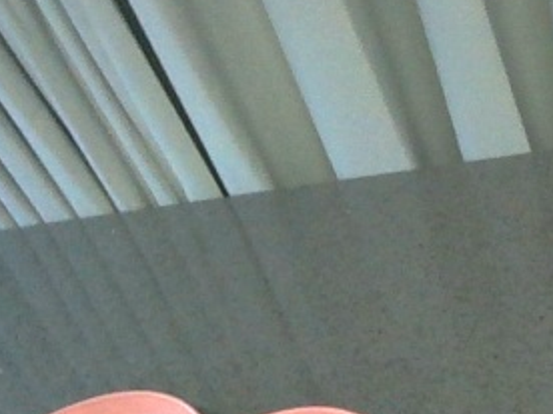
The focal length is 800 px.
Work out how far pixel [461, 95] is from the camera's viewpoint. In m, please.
~0.659 m
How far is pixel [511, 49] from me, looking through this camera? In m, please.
~0.635 m
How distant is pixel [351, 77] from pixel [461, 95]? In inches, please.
~3.7 in
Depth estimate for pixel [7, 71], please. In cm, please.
~80.7 cm
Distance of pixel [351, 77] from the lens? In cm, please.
~68.4 cm
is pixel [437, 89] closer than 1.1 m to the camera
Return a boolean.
True
